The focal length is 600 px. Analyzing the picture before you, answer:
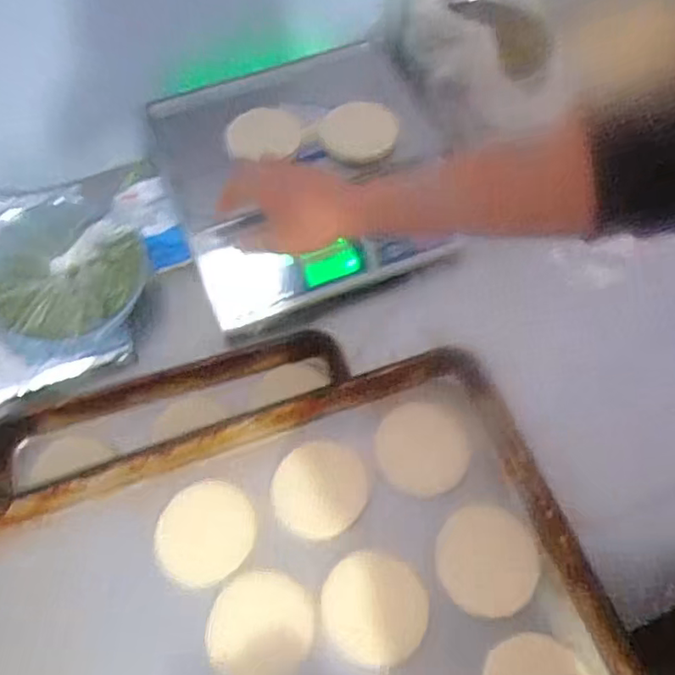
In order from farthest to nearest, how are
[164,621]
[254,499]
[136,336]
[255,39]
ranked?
[255,39] > [136,336] > [254,499] > [164,621]

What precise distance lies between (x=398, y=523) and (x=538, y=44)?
2.054 feet

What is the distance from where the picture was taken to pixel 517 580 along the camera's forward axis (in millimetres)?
556

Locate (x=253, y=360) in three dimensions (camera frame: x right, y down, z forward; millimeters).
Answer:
(-103, 29, 739)

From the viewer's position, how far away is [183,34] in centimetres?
107.7

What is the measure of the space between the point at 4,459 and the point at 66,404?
0.086 meters

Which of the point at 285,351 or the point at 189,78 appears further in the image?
the point at 189,78

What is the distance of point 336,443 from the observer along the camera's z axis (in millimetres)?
605

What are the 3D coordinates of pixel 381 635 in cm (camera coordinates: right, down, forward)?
(3.9, 26.7, 53.9)

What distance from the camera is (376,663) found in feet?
1.726

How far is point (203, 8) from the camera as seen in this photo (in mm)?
1027

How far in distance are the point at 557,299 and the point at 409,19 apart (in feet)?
1.437

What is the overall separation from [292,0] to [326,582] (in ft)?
3.017

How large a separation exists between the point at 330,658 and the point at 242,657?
3.06 inches

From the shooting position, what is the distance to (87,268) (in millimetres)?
710

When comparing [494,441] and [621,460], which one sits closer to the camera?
[494,441]

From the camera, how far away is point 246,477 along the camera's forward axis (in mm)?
601

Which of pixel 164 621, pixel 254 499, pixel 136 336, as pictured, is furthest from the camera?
pixel 136 336

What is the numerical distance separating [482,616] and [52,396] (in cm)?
51.8

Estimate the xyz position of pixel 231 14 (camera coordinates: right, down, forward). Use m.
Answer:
(-0.183, -0.559, 1.045)

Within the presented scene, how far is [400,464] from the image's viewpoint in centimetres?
60.0

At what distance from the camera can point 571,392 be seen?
2.620 ft

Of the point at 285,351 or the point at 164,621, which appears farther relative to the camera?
the point at 285,351
